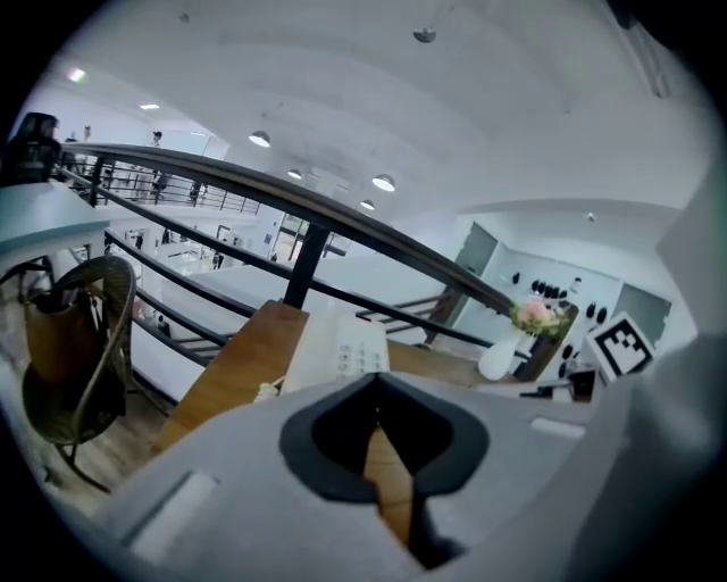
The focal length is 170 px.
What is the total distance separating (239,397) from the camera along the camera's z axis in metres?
0.218

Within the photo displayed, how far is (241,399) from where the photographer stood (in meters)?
0.217

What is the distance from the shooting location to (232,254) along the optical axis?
22.09 inches

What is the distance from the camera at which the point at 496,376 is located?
596 mm

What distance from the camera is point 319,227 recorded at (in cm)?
53.1
